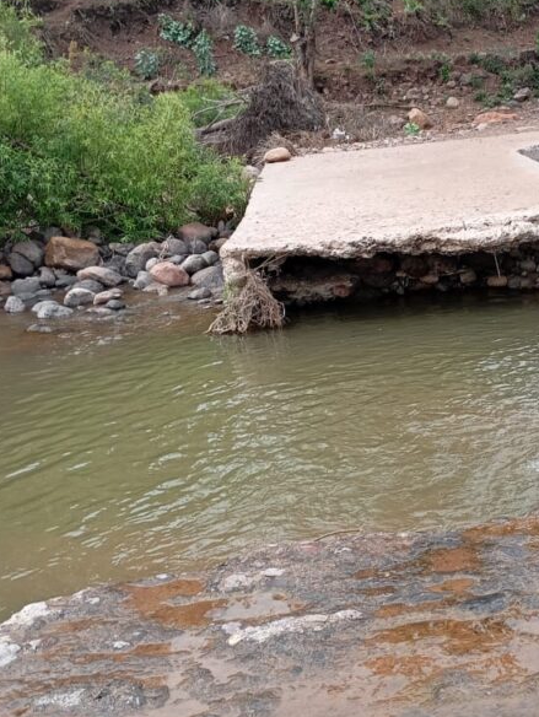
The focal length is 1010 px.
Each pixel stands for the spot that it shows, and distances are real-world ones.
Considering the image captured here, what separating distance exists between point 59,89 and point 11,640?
9.67m

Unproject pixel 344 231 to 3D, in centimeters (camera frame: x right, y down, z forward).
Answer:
(63, -107, 846)

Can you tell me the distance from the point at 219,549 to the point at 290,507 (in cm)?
51

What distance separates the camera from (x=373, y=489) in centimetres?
512

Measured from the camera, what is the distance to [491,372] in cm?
670

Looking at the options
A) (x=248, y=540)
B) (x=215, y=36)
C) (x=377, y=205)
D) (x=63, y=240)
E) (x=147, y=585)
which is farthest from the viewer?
(x=215, y=36)

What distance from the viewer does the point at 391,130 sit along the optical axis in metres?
16.4

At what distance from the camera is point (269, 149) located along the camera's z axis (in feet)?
48.2

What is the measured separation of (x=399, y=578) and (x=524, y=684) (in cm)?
85

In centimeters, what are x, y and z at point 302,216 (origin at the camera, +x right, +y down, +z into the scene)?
(31, -130, 924)

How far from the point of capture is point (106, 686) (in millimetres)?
2668

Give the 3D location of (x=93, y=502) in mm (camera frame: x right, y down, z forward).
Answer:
(-923, 763, 5437)

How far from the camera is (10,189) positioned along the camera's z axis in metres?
11.1

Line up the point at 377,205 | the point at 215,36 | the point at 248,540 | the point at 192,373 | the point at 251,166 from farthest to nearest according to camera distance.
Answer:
the point at 215,36 > the point at 251,166 > the point at 377,205 > the point at 192,373 > the point at 248,540

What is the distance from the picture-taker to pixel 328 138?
15.8 metres

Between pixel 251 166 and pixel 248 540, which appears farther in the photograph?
pixel 251 166

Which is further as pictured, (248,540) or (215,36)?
(215,36)

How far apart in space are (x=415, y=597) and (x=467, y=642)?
0.38 metres

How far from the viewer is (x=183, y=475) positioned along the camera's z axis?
566cm

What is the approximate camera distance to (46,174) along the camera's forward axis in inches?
436

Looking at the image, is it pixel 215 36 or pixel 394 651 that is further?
pixel 215 36

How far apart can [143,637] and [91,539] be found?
6.78 feet

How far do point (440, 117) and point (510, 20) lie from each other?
631cm
